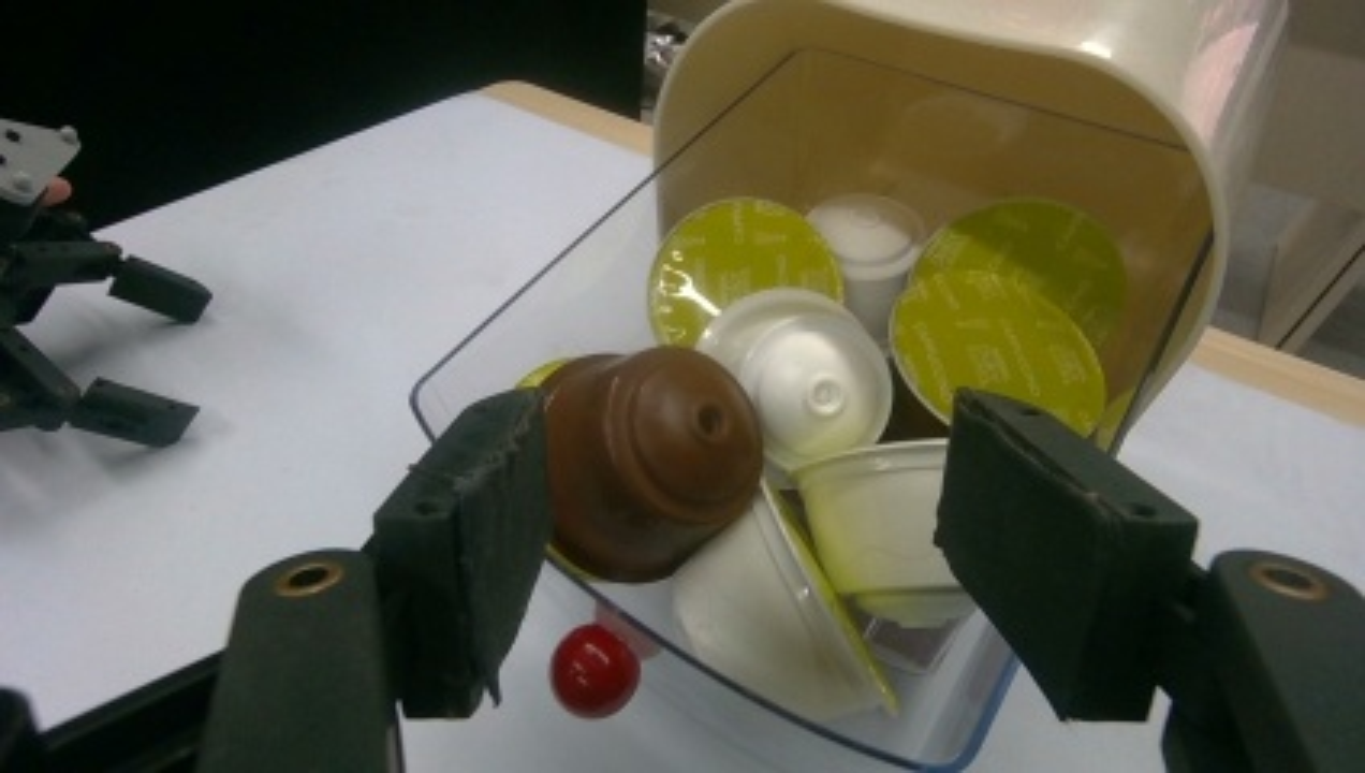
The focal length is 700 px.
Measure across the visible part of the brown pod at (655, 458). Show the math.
Real span ≈ 4.7 cm
Edge pixels: (643, 351), (668, 575)
Apparent span = √((668 − 643)² + (575 − 351)²) = 225 px
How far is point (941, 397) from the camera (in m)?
0.153
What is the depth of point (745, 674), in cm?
12.9
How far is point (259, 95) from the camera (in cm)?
73.7
